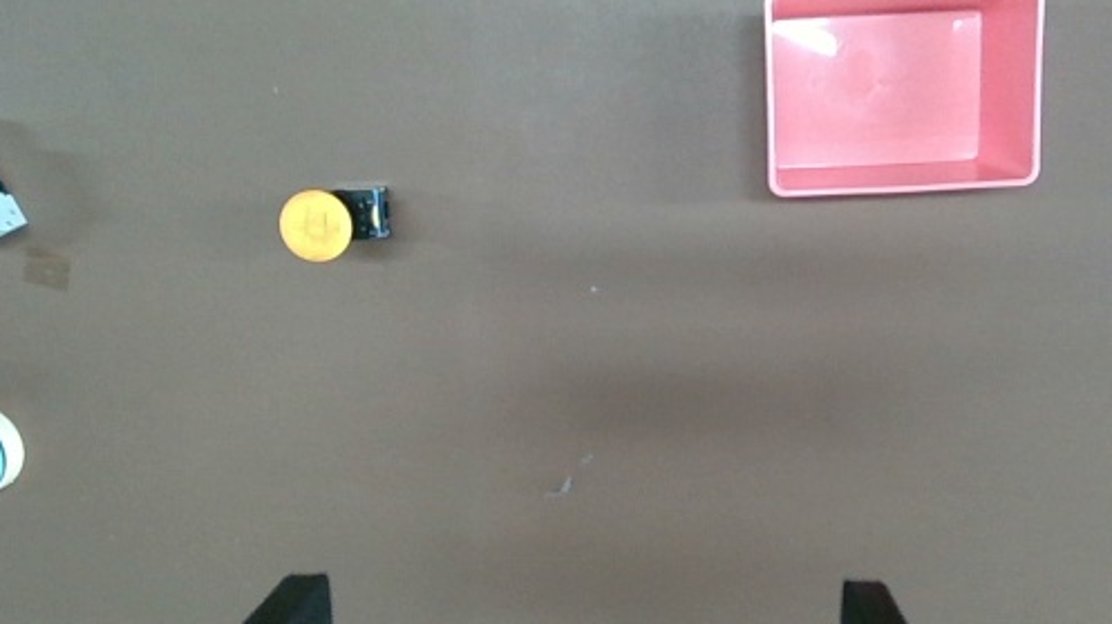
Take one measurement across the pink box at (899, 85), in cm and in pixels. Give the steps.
Actual size ~ 14.9 cm
Opposite edges: (769, 91), (1039, 80)
Size in pixels = sqrt((1039 - 769)**2 + (91 - 80)**2) = 270 px
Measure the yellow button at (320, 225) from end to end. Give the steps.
Actual size ~ 3.9 cm
Opposite edges: (280, 225), (352, 225)
Size in pixels = 352 - 280 = 72 px
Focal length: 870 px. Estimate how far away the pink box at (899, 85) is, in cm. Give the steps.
Depth = focal length * actual size / size in pixels = 870 * 14.9 / 270 = 48.0 cm
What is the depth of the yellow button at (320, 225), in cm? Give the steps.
Depth = focal length * actual size / size in pixels = 870 * 3.9 / 72 = 47.1 cm
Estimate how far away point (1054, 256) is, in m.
0.54
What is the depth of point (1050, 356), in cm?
54.9
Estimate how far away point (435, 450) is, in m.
0.57
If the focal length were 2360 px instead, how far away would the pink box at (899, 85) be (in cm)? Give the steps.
Depth = focal length * actual size / size in pixels = 2360 * 14.9 / 270 = 130.2 cm
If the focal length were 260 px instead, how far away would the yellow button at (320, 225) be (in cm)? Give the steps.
Depth = focal length * actual size / size in pixels = 260 * 3.9 / 72 = 14.1 cm
